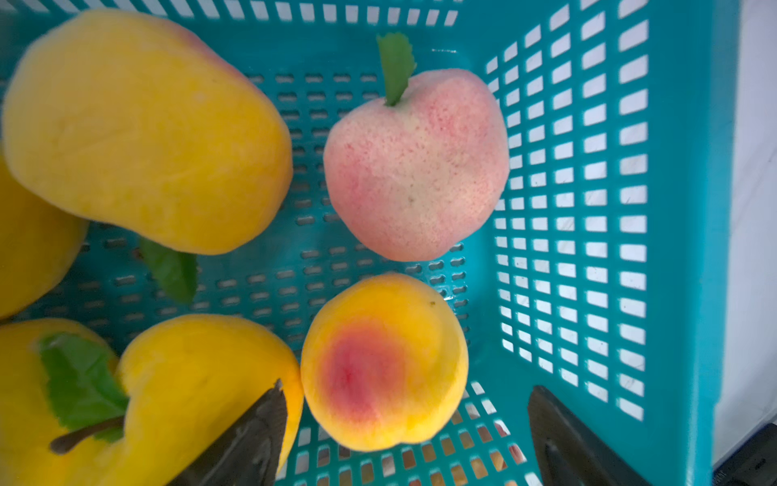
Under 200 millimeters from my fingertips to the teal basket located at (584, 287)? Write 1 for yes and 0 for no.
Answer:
1
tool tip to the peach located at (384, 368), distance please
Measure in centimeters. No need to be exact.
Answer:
Approx. 1 centimeter
